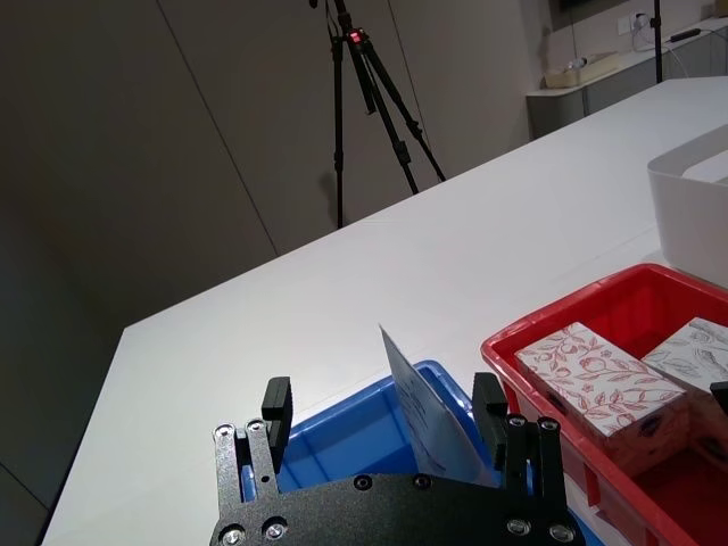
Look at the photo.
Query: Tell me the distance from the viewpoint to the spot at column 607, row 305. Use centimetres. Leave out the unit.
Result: 40
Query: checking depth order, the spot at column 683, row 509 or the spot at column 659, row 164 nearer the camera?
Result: spot at column 683, row 509
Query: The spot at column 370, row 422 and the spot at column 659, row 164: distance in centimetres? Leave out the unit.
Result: 42
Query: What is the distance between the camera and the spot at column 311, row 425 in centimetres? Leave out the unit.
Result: 38
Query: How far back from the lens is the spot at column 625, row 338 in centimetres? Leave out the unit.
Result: 42
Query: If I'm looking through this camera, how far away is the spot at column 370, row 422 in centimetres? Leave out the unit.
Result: 39
